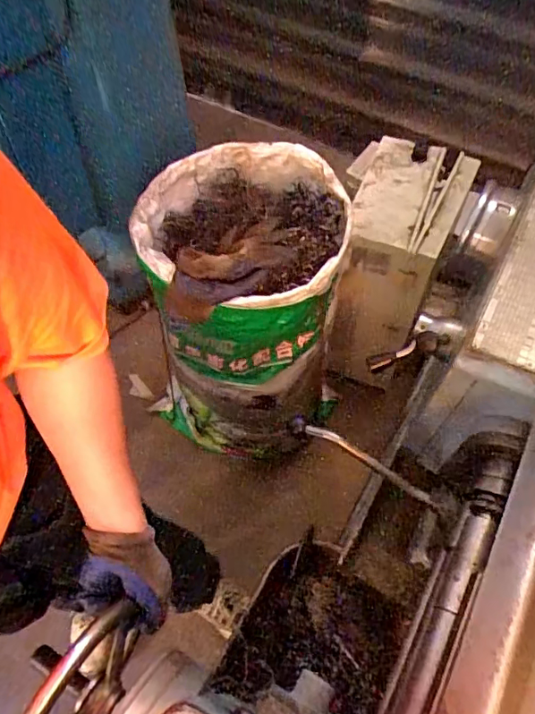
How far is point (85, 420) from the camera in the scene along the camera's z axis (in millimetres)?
437

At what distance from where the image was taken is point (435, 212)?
1.10m

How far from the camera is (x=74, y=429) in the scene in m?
0.44

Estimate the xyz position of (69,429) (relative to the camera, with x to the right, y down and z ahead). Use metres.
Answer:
(-0.171, 0.062, 0.441)

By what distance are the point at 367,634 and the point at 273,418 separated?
16.72 inches

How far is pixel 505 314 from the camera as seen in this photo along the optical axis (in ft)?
1.83

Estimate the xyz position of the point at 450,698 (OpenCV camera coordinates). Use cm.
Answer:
(13.2, 24.7, 36.9)

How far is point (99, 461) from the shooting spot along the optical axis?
18.15 inches

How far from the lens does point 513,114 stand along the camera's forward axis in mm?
1227

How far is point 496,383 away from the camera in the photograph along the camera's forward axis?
0.53 metres

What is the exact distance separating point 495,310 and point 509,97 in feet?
2.84

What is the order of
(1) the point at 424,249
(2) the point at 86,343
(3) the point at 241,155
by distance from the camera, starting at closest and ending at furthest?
(2) the point at 86,343
(3) the point at 241,155
(1) the point at 424,249

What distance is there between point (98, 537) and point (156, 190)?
535 mm

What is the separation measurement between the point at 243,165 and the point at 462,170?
52.1cm

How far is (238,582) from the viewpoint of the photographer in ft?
3.58

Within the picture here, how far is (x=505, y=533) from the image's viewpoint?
1.414 feet

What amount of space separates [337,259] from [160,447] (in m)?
0.70

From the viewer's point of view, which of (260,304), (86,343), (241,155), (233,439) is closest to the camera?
(86,343)

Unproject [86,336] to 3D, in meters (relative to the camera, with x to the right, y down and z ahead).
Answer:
(-0.115, -0.013, 0.324)

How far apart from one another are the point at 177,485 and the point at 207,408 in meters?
0.26

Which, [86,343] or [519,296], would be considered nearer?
[86,343]

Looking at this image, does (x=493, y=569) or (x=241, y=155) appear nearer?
(x=493, y=569)

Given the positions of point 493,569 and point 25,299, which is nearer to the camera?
point 25,299
